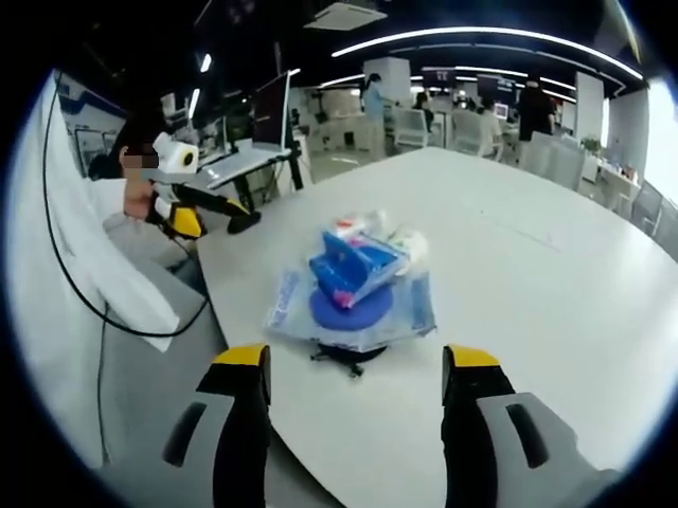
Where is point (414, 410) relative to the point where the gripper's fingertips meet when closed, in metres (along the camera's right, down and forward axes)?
(0.057, 0.119, 0.058)

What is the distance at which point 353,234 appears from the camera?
396 mm

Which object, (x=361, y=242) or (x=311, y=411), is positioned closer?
(x=311, y=411)

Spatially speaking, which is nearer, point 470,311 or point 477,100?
point 470,311

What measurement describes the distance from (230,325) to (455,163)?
0.956 m

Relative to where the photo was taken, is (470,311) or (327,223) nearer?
(470,311)

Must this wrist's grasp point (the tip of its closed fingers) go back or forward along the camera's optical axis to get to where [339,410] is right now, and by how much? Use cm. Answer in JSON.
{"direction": "forward", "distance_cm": 6.9}

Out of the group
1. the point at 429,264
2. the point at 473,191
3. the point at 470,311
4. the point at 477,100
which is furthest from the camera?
the point at 477,100

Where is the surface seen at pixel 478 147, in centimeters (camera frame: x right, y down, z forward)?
(146.6, -114.7, 209.2)

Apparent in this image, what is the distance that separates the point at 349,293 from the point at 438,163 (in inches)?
30.79

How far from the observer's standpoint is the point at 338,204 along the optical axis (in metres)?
0.596

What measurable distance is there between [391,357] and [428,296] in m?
0.086

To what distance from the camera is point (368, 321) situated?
0.252m

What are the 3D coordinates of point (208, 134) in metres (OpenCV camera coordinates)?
(-2.765, -2.185, 3.306)

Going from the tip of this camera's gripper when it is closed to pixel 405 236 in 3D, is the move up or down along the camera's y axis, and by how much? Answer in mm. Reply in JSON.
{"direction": "up", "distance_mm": 72}

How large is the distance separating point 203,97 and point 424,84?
405.6 centimetres

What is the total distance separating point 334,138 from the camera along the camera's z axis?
4518 millimetres

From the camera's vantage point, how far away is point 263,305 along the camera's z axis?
13.15 inches

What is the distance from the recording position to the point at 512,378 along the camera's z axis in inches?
7.21

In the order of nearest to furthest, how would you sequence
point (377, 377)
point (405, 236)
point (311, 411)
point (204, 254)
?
point (311, 411), point (377, 377), point (405, 236), point (204, 254)

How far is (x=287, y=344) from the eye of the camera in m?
0.273

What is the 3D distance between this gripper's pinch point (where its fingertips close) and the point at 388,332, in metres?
0.114

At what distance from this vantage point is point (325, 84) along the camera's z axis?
4.255 meters

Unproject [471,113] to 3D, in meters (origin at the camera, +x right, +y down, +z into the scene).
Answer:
(1.437, -1.584, 2.025)

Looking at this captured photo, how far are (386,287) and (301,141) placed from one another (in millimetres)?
2036

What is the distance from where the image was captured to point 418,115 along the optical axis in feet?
8.095

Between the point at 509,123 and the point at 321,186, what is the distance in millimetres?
3227
